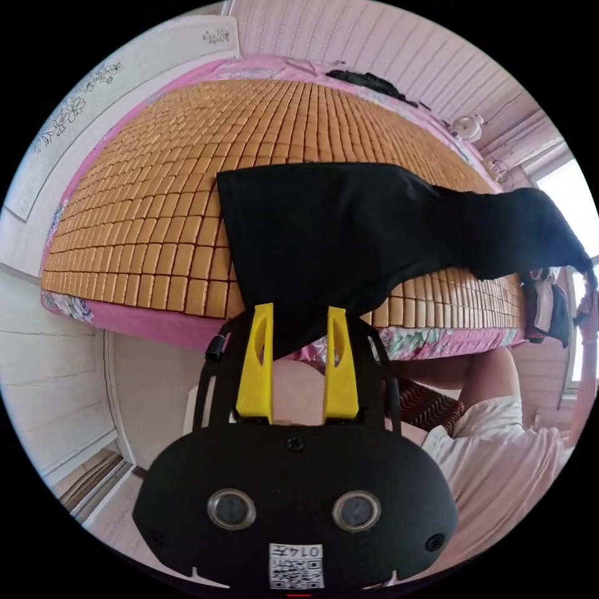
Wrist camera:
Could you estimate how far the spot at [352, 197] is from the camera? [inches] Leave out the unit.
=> 10.0
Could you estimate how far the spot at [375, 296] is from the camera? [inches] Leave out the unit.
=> 9.6
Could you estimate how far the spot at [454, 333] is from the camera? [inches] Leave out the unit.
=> 12.0
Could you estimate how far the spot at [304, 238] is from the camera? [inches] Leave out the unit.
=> 9.4
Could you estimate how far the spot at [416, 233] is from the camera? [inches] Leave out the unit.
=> 10.9
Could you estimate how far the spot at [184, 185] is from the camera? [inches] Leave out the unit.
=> 8.8
